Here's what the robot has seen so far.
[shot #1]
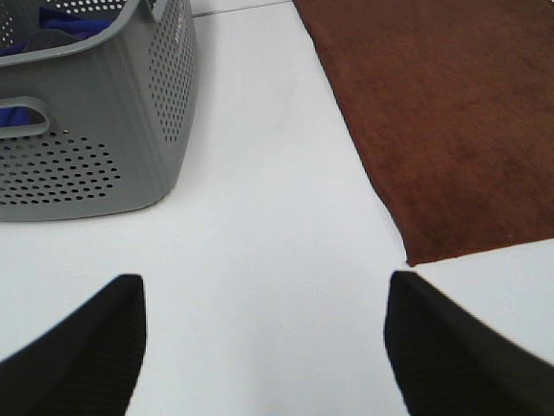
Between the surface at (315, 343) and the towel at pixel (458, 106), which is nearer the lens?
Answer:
surface at (315, 343)
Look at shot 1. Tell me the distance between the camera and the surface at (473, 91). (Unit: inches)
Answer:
21.3
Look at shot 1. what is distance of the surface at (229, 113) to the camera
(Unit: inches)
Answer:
21.5
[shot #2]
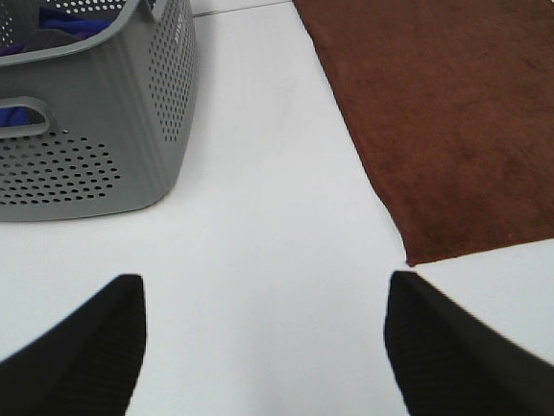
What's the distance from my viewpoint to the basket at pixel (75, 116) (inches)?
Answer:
13.9
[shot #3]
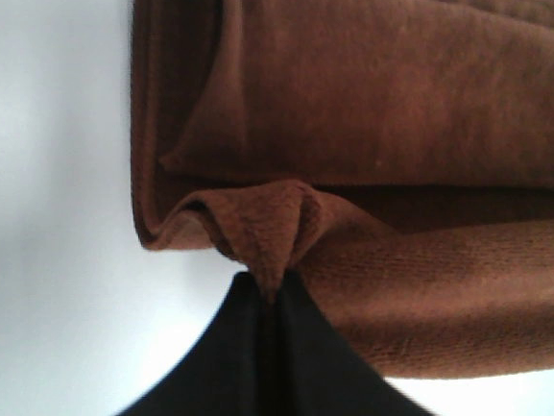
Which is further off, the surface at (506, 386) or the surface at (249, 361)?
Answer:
surface at (506, 386)
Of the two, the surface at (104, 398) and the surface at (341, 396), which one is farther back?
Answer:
surface at (104, 398)
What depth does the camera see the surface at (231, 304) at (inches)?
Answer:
3.9
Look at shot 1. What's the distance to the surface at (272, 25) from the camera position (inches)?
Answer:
25.7
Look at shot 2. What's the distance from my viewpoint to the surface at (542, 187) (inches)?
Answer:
17.9
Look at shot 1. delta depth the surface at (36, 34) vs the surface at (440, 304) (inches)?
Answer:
15.6
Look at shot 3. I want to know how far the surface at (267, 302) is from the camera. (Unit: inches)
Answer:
4.1
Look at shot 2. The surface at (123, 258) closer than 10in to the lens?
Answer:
No.
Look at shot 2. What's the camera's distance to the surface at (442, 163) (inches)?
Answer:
18.9
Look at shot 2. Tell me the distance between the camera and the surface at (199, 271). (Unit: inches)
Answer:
16.5
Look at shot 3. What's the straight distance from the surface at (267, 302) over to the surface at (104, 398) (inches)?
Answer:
4.6
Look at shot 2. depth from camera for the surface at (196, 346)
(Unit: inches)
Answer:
14.9
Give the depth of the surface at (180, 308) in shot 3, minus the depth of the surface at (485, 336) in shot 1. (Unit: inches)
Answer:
4.0
